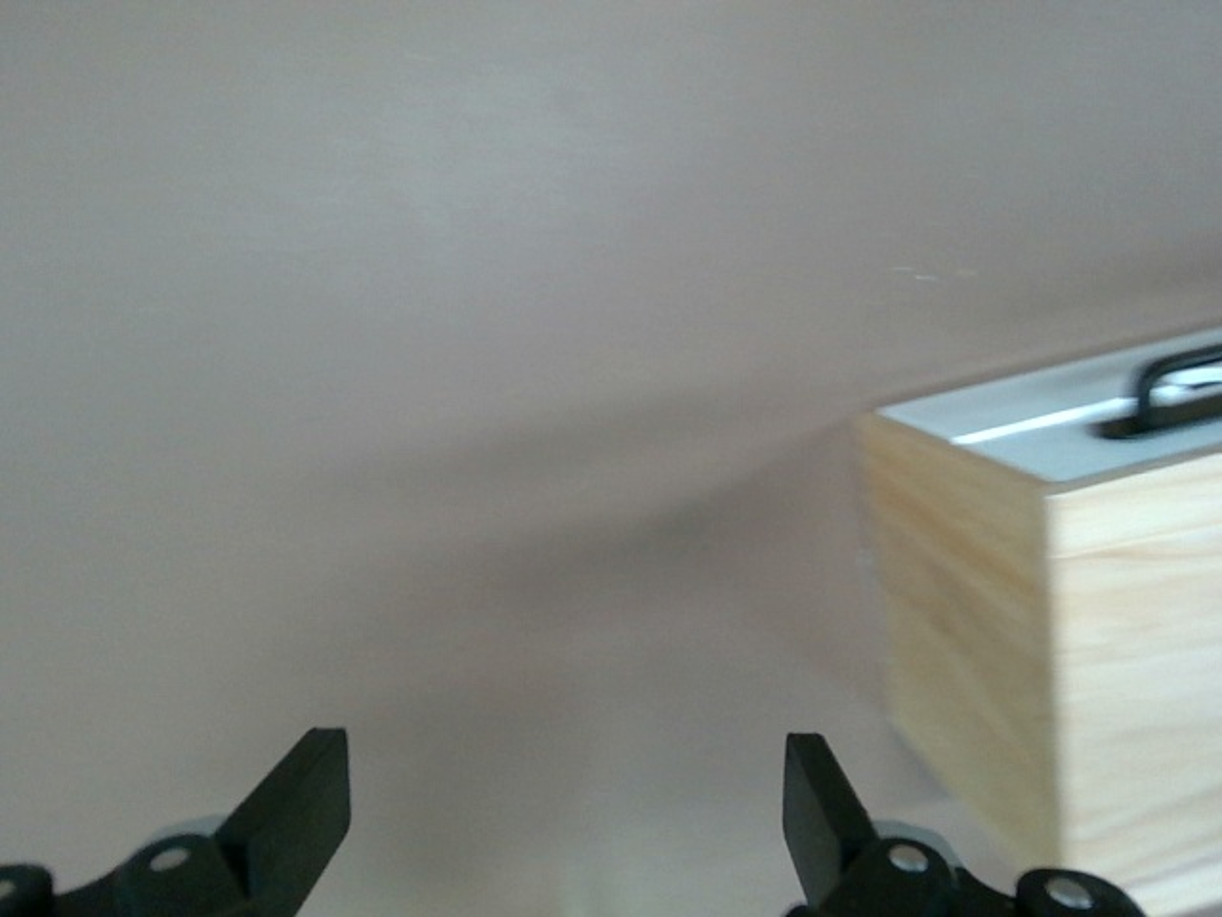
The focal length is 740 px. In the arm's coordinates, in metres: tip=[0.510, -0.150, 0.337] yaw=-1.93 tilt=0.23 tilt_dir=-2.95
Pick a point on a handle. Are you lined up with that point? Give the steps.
Handle: pixel (1152, 419)
Spot straight below the gripper: (538, 418)
Error right in the image ≈ 0.322 m
Error up in the image ≈ 0.016 m
Image right, in the arm's axes = (cos(yaw), sin(yaw)) = (cos(-1.93), sin(-1.93)) = (-0.352, -0.936)
Image up, in the arm's axes = (-sin(yaw), cos(yaw)) = (0.936, -0.352)
Move = error right · image right + error up · image up = 0.322 · (-0.352, -0.936) + 0.016 · (0.936, -0.352) = (-0.098, -0.307) m
Goal = tip + move = (0.510, -0.150) + (-0.098, -0.307) = (0.412, -0.457) m
Distance to move = √((-0.098)² + (-0.307)²) = 0.322 m
Lined up (within 0.02 m)? 0.322 ≥ 0.02, so no
